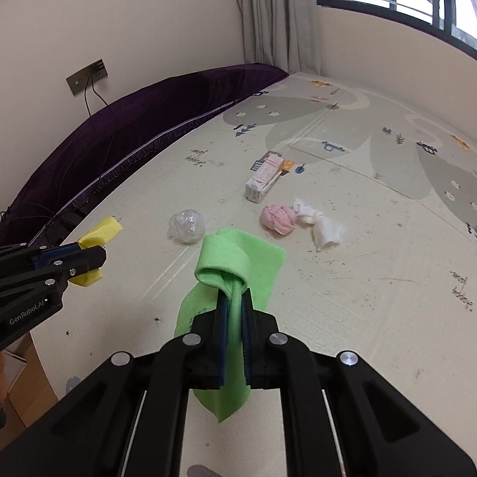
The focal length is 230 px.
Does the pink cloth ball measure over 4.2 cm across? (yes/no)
Yes.
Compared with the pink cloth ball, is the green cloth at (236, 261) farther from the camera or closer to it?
closer
